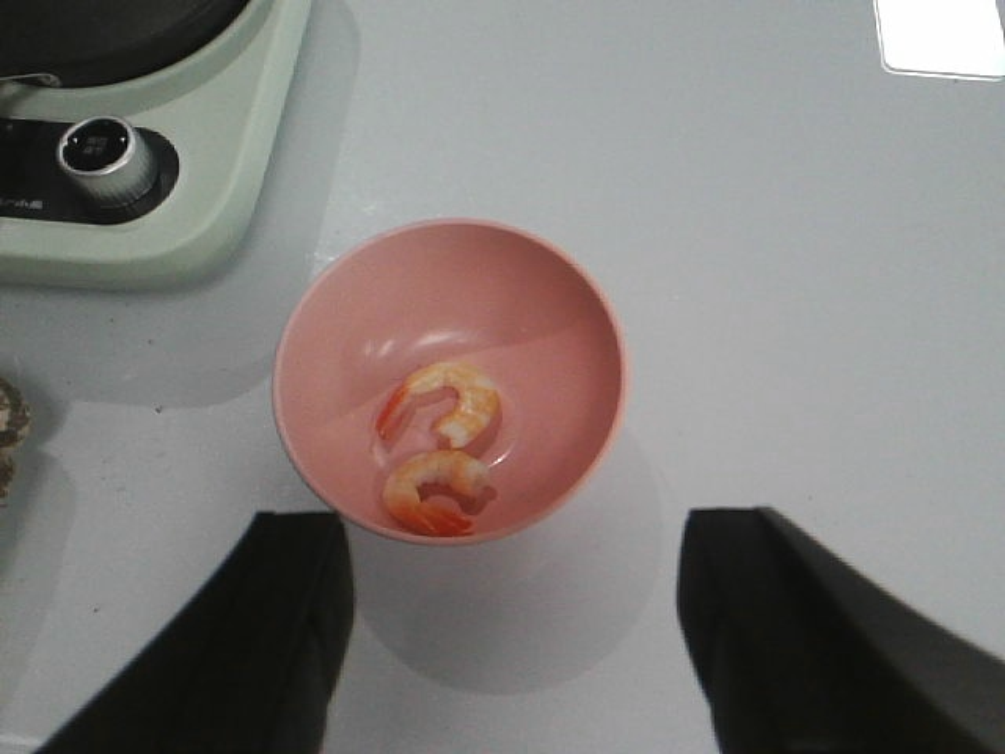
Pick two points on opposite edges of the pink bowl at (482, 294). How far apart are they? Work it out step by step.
Physical span: about 13.3 cm
Opposite edges: (274, 382), (625, 382)
Apparent span = 625 - 274 = 351 px
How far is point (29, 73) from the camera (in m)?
0.35
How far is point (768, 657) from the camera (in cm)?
8.5
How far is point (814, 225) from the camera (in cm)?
39.3
